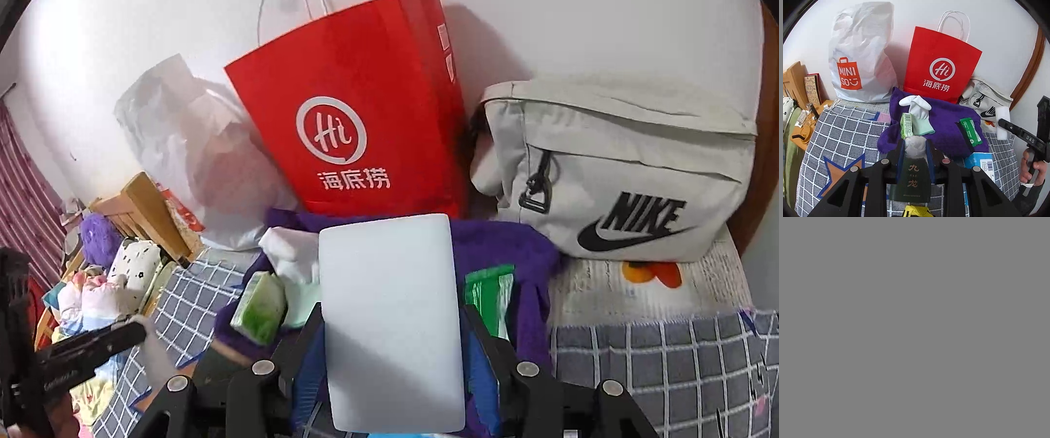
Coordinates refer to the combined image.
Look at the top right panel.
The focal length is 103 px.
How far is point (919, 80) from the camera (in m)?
0.339
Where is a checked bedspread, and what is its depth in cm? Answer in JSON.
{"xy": [846, 133], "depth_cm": 25.0}
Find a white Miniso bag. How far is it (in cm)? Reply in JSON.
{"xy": [858, 58], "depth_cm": 19.1}
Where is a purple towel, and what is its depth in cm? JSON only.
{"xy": [943, 120], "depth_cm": 36.8}
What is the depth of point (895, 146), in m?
0.234
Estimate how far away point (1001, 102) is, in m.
0.372
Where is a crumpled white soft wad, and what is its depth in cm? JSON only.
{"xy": [915, 147], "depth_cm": 11.3}
